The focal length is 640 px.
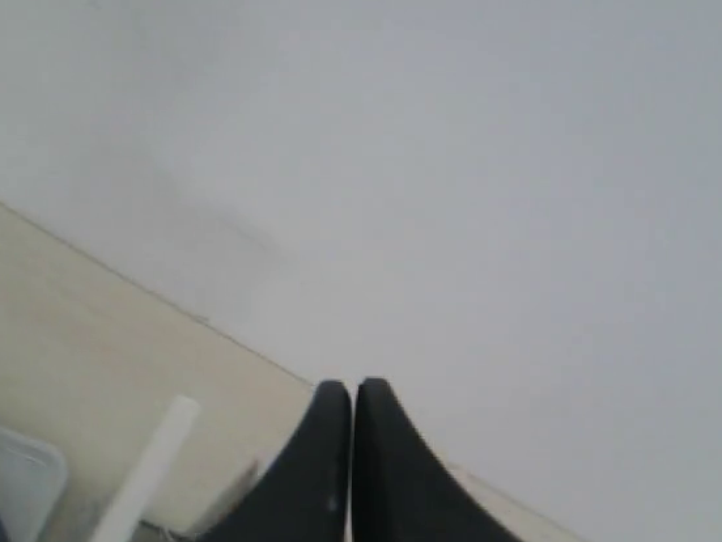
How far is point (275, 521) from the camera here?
0.07 m

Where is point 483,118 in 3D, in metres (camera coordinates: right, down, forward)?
(0.095, -0.118, 0.496)

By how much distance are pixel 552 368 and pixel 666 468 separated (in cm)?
17.4

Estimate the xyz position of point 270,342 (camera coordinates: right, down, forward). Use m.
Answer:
(-0.102, 0.080, 0.729)

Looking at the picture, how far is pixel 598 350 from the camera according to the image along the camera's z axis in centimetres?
60.7

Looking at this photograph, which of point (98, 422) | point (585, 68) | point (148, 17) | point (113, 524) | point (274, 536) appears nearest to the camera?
point (274, 536)

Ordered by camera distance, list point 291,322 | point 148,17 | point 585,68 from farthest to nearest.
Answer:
point 291,322 → point 148,17 → point 585,68

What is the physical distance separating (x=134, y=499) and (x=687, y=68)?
44.6cm

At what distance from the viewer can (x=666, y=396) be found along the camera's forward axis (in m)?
0.62

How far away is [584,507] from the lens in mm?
761

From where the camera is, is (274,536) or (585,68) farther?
(585,68)

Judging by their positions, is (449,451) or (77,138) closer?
(77,138)

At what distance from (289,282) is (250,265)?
44 millimetres

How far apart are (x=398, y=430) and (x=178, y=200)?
57.9cm

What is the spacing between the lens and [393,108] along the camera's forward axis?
0.51 m

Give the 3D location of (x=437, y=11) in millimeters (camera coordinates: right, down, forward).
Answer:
(55, -185, 457)

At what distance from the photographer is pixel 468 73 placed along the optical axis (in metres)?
0.48

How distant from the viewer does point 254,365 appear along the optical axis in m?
0.74

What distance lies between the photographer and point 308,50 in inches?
19.79

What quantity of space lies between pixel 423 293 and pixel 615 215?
19.1 cm

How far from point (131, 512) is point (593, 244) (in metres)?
0.40

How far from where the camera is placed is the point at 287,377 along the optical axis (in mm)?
753

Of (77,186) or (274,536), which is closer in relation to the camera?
(274,536)
